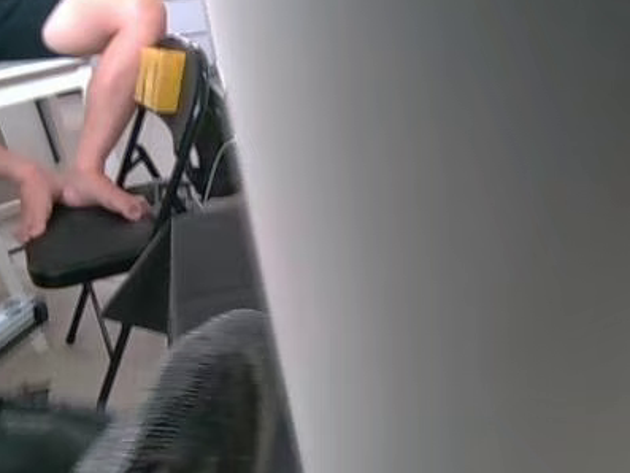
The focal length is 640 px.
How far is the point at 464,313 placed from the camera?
0.047 metres

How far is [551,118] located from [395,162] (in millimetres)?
11

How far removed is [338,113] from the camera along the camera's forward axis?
1.79 inches

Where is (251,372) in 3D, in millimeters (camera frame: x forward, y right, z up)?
(75, -7, -16)

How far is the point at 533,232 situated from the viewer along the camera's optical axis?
44mm

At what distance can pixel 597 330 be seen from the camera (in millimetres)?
46

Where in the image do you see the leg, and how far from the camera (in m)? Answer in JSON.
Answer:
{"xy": [491, 242], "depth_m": 0.045}

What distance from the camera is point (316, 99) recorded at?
4.6 centimetres

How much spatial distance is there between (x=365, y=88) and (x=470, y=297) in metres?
0.017

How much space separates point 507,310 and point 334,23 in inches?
0.94

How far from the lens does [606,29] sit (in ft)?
0.127

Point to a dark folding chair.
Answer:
(96, 234)

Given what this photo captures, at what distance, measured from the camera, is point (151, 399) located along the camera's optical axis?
6.8 cm

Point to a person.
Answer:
(0, 5)

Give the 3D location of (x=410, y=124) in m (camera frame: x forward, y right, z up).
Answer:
(0.043, 0.006, 0.008)

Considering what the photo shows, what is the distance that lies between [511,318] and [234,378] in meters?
0.037

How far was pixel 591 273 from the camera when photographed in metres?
0.044
